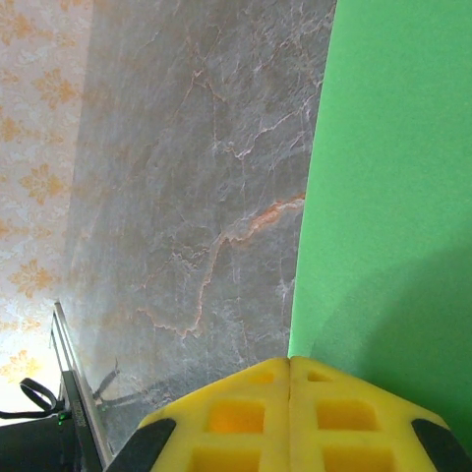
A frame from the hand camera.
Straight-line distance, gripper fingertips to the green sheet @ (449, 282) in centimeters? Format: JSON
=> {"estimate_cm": 4.4}
